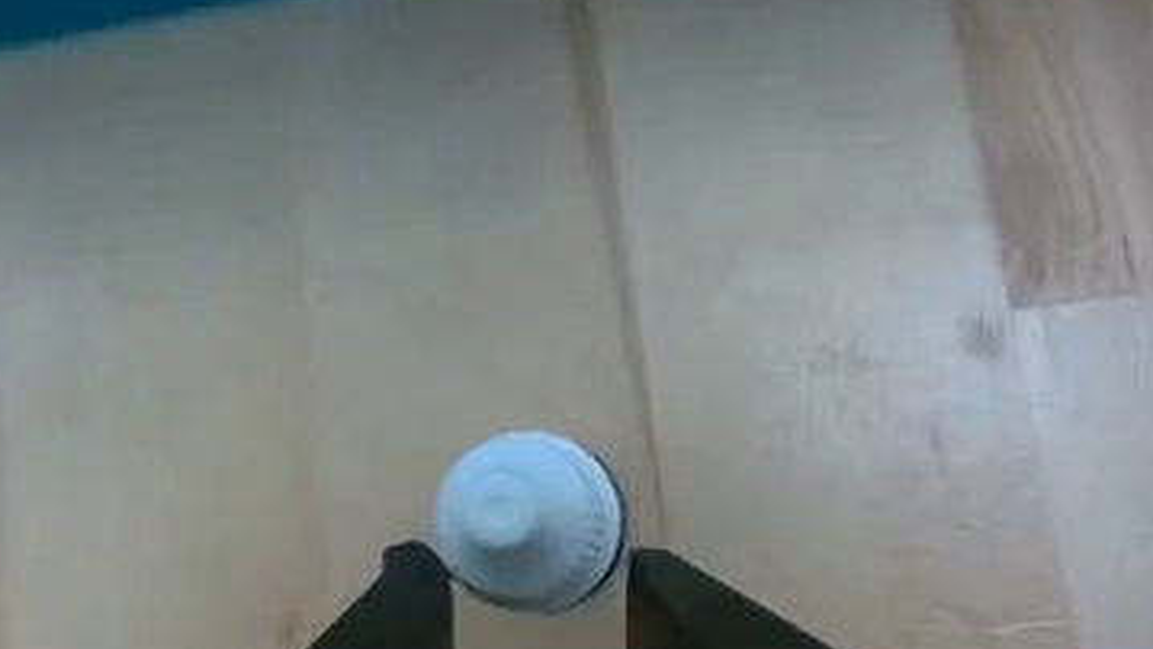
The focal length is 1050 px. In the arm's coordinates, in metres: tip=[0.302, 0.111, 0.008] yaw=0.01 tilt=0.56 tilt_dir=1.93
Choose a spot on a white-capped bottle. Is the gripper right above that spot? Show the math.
White-capped bottle: pixel (528, 522)
Spot straight below the gripper: (541, 588)
Error right in the picture: about -0.001 m
Error up in the picture: about 0.007 m
Picture right, in the arm's axes = (cos(yaw), sin(yaw)) = (cos(0.01), sin(0.01)) = (1.000, 0.010)
Picture up, in the arm's axes = (-sin(yaw), cos(yaw)) = (-0.010, 1.000)
Move = error right * picture right + error up * picture up = -0.001 * (1.000, 0.010) + 0.007 * (-0.010, 1.000) = (-0.001, 0.007) m
Target = tip + move = (0.302, 0.111) + (-0.001, 0.007) = (0.301, 0.118) m
Length of the move = sqrt((-0.001)^2 + 0.007^2) = 0.007 m
Lined up (within 0.02 m)? 0.007 < 0.02, so yes
